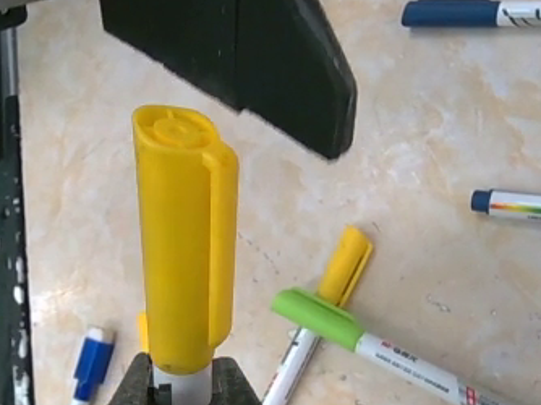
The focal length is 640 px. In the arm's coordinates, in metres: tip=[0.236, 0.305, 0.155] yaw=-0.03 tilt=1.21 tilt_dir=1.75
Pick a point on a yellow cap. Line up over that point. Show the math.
Yellow cap: at (187, 170)
Where the gripper would land: (194, 368)
Gap right in the image ≈ 0.035 m
Gap up in the image ≈ 0.013 m
Image right, in the arm's axes = (cos(yaw), sin(yaw)) = (cos(-0.03), sin(-0.03)) = (1.000, -0.030)
Image up, in the arm's axes = (-sin(yaw), cos(yaw)) = (0.030, 1.000)
Move = gap right × image right + gap up × image up = 0.035 × (1.000, -0.030) + 0.013 × (0.030, 1.000) = (0.035, 0.012) m
Goal = tip + move = (0.236, 0.305) + (0.035, 0.012) = (0.271, 0.317) m
Length of the move = √(0.035² + 0.012²) = 0.037 m
Lined up to begin with (within 0.02 m)? 0.037 ≥ 0.02, so no
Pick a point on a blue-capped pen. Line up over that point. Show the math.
Blue-capped pen: at (97, 350)
Where the gripper would land: (194, 368)
Gap right in the image ≈ -0.136 m
Gap up in the image ≈ 0.036 m
Image right, in the arm's axes = (cos(yaw), sin(yaw)) = (cos(-0.03), sin(-0.03)) = (1.000, -0.030)
Image up, in the arm's axes = (-sin(yaw), cos(yaw)) = (0.030, 1.000)
Move = gap right × image right + gap up × image up = -0.136 × (1.000, -0.030) + 0.036 × (0.030, 1.000) = (-0.135, 0.040) m
Goal = tip + move = (0.236, 0.305) + (-0.135, 0.040) = (0.101, 0.345) m
Length of the move = √((-0.135)² + 0.040²) = 0.141 m
Lined up to begin with (within 0.02 m)? 0.141 ≥ 0.02, so no
